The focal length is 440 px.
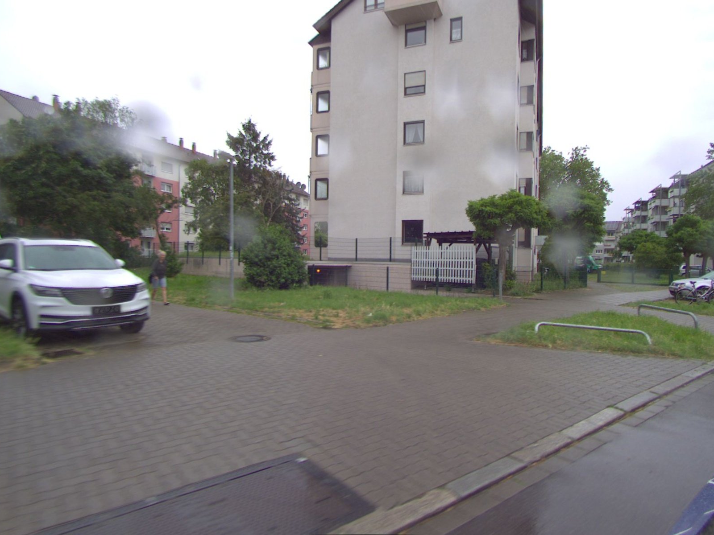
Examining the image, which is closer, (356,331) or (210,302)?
(356,331)

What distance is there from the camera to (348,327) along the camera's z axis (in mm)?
9864

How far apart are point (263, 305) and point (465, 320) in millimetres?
5591

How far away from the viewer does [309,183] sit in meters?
29.1

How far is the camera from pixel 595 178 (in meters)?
76.3

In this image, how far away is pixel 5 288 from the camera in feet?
25.6

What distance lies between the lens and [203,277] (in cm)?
2524

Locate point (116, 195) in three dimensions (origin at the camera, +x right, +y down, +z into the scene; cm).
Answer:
(-1738, -506, 3243)

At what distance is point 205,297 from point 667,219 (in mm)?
85633

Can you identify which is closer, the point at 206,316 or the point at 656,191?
the point at 206,316

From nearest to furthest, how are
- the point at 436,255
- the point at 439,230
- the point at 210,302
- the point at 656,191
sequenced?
the point at 210,302, the point at 436,255, the point at 439,230, the point at 656,191

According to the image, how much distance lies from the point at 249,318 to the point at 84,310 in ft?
13.5

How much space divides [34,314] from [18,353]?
1076mm

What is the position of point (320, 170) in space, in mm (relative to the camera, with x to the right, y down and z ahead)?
(-2353, -6016, 28706)

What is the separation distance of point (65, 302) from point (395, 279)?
649 inches

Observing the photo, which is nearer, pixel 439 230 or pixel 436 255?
pixel 436 255

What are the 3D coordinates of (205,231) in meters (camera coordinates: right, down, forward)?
(-6.36, -1.48, 18.74)

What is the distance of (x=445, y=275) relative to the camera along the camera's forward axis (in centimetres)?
2009

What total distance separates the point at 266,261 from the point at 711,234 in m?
33.0

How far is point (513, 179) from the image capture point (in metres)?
23.3

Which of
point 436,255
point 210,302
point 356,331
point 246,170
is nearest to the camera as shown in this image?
point 356,331

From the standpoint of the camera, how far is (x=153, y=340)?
311 inches

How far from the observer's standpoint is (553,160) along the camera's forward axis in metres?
66.2
